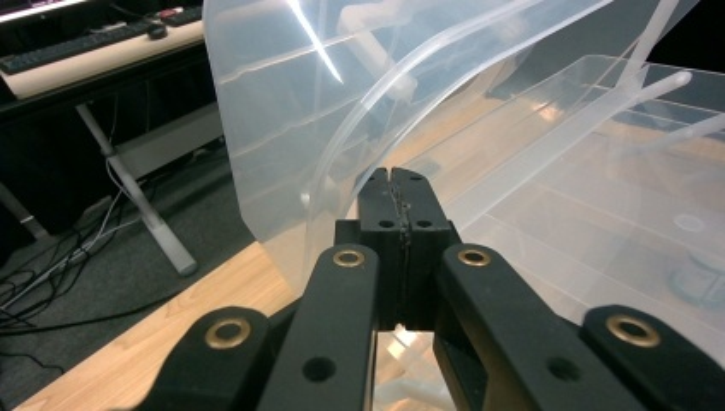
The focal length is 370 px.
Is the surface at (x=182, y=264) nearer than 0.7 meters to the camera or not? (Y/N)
N
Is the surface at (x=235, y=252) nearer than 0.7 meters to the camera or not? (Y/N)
N
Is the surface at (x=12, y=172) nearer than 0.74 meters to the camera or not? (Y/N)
N
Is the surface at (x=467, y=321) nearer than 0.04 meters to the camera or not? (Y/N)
N
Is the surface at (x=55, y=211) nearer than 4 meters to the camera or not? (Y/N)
Y
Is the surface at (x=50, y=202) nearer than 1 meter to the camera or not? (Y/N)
N
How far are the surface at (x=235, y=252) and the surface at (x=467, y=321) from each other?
1.5 meters
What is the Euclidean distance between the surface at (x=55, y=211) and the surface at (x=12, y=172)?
0.2 meters
